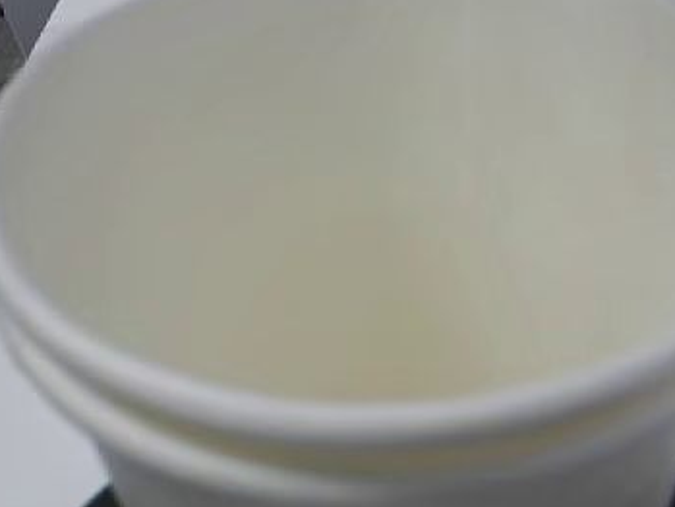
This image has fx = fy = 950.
Input: How far does the cup at pixel (389, 447) lie from the point of view of this shot?
Output: Approx. 61 millimeters
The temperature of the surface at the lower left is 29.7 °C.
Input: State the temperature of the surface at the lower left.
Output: 29.7 °C
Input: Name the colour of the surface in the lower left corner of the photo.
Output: The surface in the lower left corner is white.
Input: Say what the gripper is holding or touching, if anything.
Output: No gripper fingers are clearly visible, so it isn't possible to tell whether it is holding or touching anything.
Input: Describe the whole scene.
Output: A close, blurry view looks down into the open top of a pale cup that fills most of the photo. A second rim shows just below the first, as if two cups are nested together. Small areas of a light surface and a darker background show at the left edge.
Input: what is distance of point (138, 68) to the camera
Output: Approx. 104 millimeters
